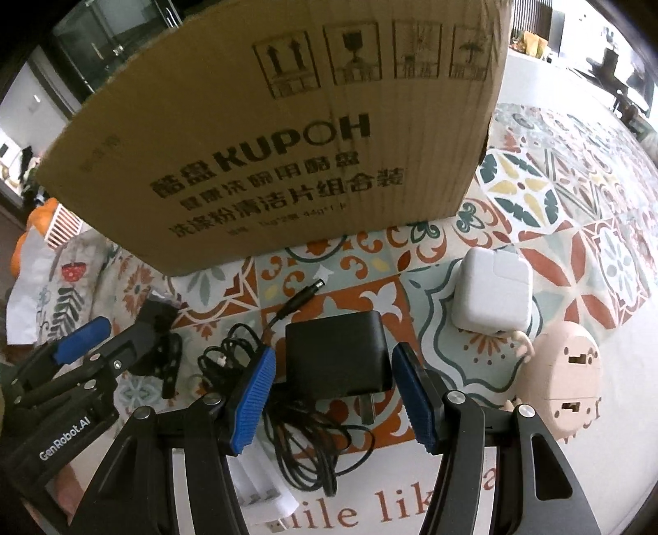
In camera coordinates, the point at (246, 271) has a depth of 7 inches.
From the point at (414, 340) to the point at (251, 317) it is 4 inches.
Of the point at (414, 340) and the point at (251, 317), the one farther from the camera is the point at (251, 317).
The distance between the lens and the point at (364, 294) is 6 inches.
